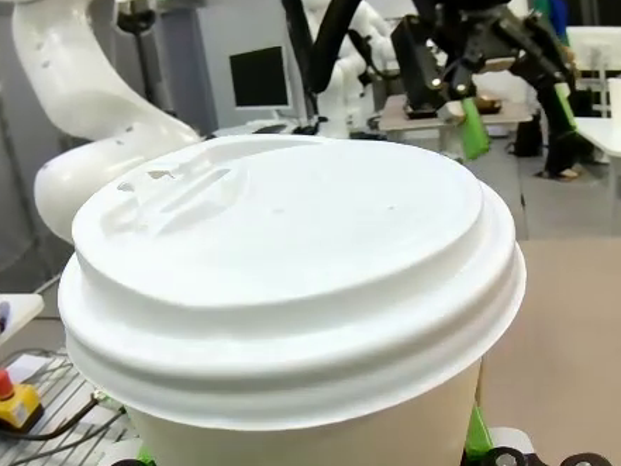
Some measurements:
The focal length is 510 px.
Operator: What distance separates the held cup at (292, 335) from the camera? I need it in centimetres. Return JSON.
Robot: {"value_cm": 7.0}
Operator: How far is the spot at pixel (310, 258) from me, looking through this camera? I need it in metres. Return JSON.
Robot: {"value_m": 0.078}
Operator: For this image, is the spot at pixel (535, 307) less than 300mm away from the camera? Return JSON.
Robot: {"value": false}
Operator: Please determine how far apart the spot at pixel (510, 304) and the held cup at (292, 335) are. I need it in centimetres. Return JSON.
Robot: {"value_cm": 4.1}
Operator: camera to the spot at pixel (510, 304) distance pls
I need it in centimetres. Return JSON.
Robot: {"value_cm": 8.5}
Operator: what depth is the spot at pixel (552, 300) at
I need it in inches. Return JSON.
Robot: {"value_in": 23.6}
